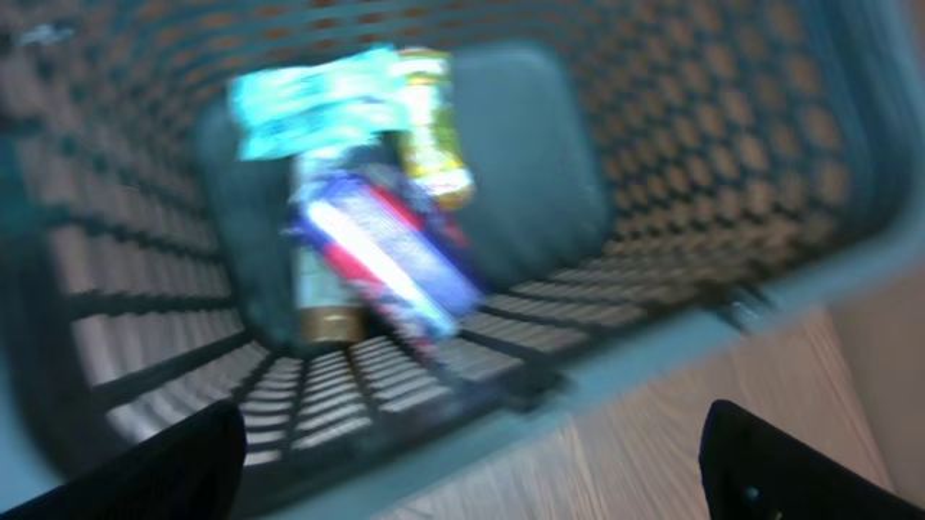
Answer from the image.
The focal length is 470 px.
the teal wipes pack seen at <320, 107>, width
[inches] ~2.8 inches.
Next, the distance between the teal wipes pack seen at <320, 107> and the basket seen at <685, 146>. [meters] ~0.298 meters.
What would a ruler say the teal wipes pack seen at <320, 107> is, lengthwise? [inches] ~5.2 inches.
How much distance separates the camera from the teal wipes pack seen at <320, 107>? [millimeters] ~380 millimeters.
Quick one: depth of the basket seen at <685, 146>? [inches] ~14.9 inches.
